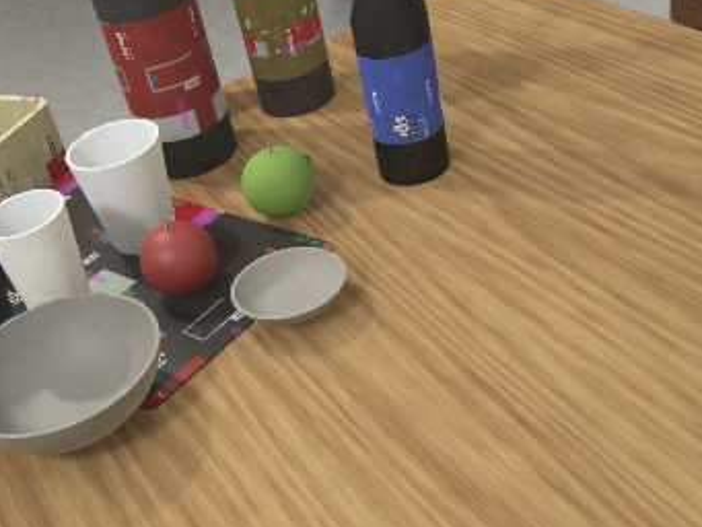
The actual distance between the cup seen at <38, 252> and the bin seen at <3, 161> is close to twenty-five centimetres.
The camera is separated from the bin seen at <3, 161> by ninety-seven centimetres.
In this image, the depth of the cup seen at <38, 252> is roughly seventy-five centimetres.
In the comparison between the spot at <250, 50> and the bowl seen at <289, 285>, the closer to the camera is the bowl seen at <289, 285>.
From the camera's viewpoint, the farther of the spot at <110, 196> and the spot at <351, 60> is the spot at <351, 60>.
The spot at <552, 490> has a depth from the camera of sixty centimetres.
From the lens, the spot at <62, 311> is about seventy-seven centimetres away.
